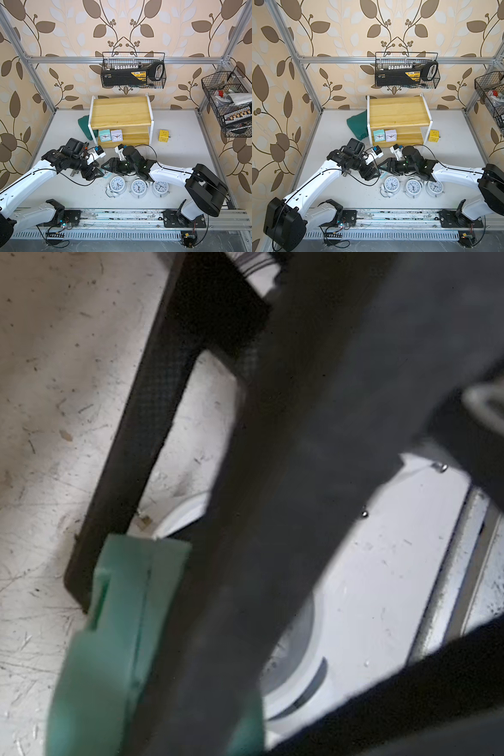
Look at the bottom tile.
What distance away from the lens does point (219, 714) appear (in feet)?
0.207

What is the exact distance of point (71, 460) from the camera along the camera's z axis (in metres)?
0.236

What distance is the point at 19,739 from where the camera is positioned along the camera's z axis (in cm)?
20.2

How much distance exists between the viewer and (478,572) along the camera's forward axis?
0.329 meters

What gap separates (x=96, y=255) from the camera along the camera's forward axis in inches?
10.35

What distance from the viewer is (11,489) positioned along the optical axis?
0.724 feet

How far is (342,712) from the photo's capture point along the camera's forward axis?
7.3cm
